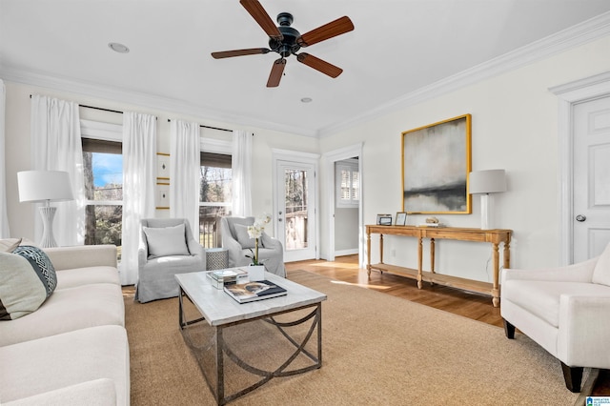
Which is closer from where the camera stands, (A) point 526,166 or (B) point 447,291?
(A) point 526,166

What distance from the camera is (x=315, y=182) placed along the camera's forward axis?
5953mm

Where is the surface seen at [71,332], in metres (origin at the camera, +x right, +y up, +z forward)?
(-1.06, -0.59, 1.31)

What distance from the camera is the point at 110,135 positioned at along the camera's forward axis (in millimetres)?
3947

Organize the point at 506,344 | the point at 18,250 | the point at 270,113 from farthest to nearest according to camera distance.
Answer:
1. the point at 270,113
2. the point at 506,344
3. the point at 18,250

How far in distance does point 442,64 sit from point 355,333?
3019 mm

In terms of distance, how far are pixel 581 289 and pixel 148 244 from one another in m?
4.07

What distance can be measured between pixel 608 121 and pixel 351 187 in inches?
171

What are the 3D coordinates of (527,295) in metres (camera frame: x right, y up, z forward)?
(1.51, -0.63, 1.95)

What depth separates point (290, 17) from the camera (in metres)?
2.40

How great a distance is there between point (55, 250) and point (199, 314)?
1.37 metres

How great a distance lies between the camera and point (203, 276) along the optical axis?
242cm

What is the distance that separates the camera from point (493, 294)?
2.93 meters

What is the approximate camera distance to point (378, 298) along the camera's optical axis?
10.6 feet

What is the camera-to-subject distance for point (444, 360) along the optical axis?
1.90 meters

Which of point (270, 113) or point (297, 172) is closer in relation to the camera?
point (270, 113)

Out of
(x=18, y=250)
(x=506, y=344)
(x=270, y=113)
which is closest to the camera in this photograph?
(x=18, y=250)

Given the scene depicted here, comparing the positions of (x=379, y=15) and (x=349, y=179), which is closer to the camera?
(x=379, y=15)

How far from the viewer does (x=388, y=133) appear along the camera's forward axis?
4551 mm

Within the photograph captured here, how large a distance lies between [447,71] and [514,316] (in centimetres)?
275

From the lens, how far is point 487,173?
9.92 feet

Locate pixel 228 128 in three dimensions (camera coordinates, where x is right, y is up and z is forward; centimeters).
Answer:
(-132, 128, 493)

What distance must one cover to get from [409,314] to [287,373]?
4.96 ft
